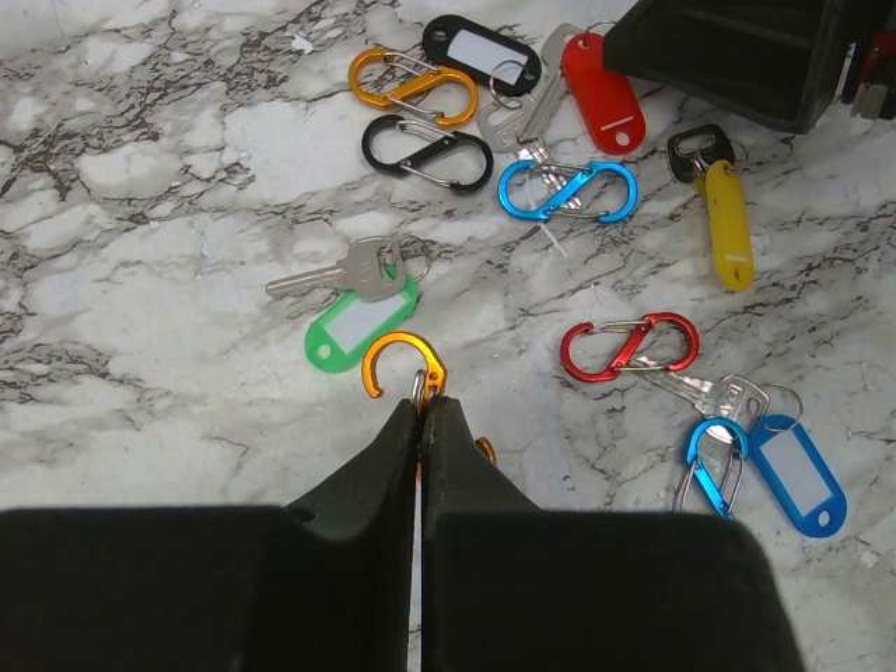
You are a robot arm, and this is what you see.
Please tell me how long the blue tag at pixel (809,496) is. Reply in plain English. Measured end to end, the blue tag at pixel (809,496) is approximately 4.9 cm.
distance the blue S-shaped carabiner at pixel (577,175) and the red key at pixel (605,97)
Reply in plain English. distance from the blue S-shaped carabiner at pixel (577,175) to the red key at pixel (605,97) is roughly 3.4 cm
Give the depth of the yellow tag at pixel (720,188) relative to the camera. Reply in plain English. The estimated depth of the yellow tag at pixel (720,188) from the camera is 19.8 cm.
